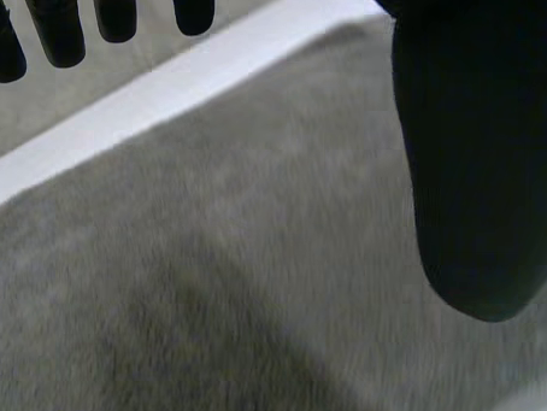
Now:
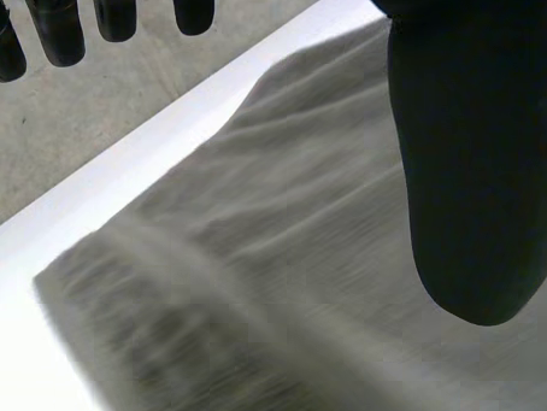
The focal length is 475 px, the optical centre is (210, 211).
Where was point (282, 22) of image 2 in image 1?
[260, 4]
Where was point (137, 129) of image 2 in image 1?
[103, 100]
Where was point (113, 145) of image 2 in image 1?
[77, 114]
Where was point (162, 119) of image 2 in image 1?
[128, 93]
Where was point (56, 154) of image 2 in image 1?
[15, 118]
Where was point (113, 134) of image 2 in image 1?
[77, 102]
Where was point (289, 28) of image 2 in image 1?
[266, 12]
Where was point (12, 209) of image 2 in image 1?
out of view
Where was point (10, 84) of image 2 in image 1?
out of view
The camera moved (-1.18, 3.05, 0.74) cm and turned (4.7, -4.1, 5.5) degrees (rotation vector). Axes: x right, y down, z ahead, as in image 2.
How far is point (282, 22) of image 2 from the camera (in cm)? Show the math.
In image 1: (260, 4)
Lens distortion: small
Without the rotation = (260, 4) rotated by (-4.7, 4.1, -5.5) degrees = (275, 42)
Parallax in y = 42 - 22 = 20 px
Pixels from centre = 42 - 211 = -169 px
Depth = (focal length × move down - pixels from centre × move ahead) / parallax = (475 × 3.05 - (-169) × 0.74) / 20 = (1448.75 - (-125.06)) / 20 = 1573.81 / 20 = 78.7 cm
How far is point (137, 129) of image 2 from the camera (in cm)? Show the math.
In image 1: (103, 100)
Lens distortion: small
Without the rotation = (103, 100) rotated by (-4.7, 4.1, -5.5) degrees = (132, 150)
Parallax in y = 150 - 129 = 21 px
Pixels from centre = 150 - 211 = -61 px
Depth = (focal length × move down - pixels from centre × move ahead) / parallax = (475 × 3.05 - (-61) × 0.74) / 21 = (1448.75 - (-45.14)) / 21 = 1493.89 / 21 = 71.1 cm
